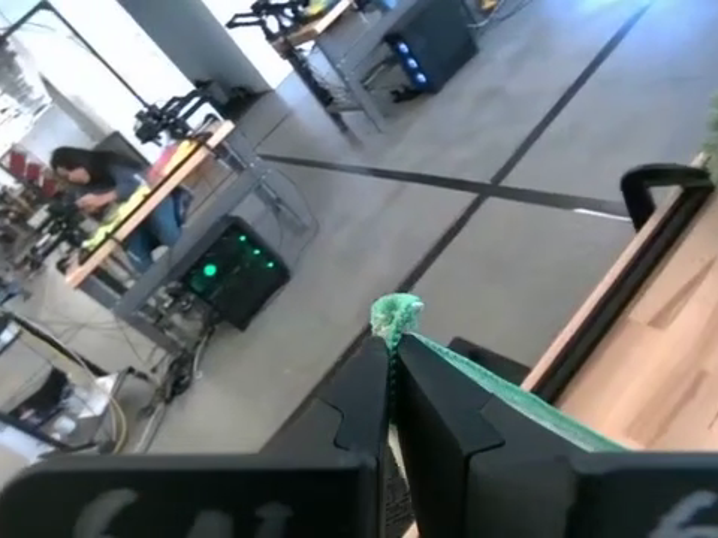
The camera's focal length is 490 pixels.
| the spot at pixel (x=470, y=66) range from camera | 3.35 m |
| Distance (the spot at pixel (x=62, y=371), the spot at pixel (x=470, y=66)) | 3.40 m |
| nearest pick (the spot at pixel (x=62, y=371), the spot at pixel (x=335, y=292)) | The spot at pixel (x=335, y=292) |
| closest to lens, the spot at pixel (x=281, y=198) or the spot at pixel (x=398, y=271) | The spot at pixel (x=398, y=271) |
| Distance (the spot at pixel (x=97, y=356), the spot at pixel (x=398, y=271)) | 2.15 m |
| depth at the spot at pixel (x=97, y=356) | 3.11 m |
